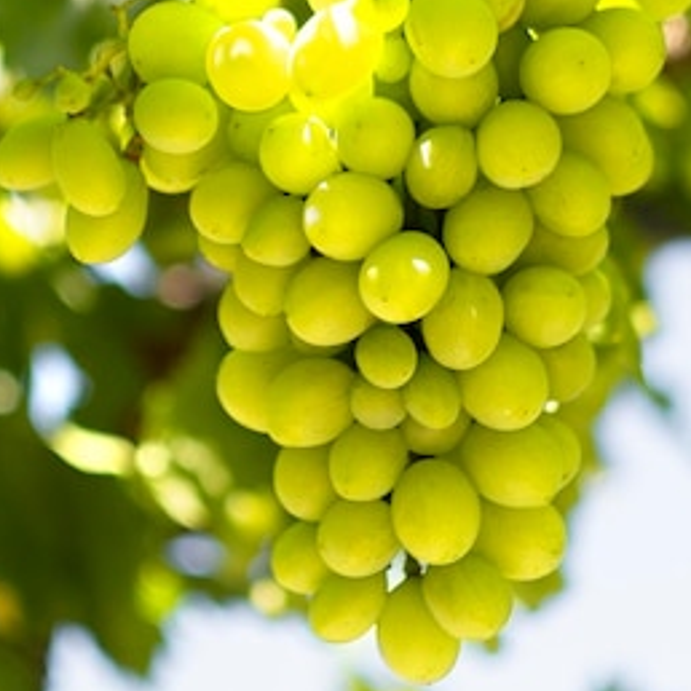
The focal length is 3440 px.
(1) In the real world, how long is the green grape at (518, 464)?
A: 2.7 centimeters B: 5.2 centimeters C: 1.4 centimeters D: 9.9 centimeters
Solution: A
(2) Set the gripper width for the green grape at (518, 464): how wide is it?
A: 1.8 centimeters B: 3.8 centimeters
Solution: A
(3) Can you tell how far the green grape at (518, 464) is from the camera?
A: 77.5 centimeters B: 126.6 centimeters C: 47.5 centimeters D: 206.7 centimeters
Solution: A
(4) Estimate how far from the lens the bunch of grapes at (389, 234) is.
A: 164.8 centimeters B: 77.1 centimeters
Solution: B
